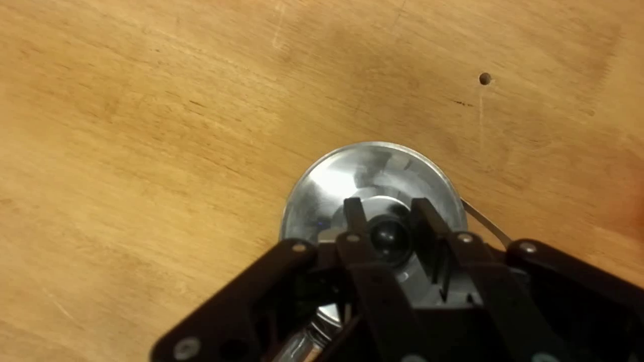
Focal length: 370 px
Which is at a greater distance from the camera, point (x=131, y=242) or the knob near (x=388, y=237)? Point (x=131, y=242)
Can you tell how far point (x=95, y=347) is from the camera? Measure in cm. About 25.6 cm
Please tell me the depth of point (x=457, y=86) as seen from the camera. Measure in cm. About 28.0 cm
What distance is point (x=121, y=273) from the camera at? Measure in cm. About 25.9 cm
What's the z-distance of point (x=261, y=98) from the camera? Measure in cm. About 27.0 cm
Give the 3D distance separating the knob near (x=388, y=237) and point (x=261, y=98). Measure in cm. About 15.4 cm
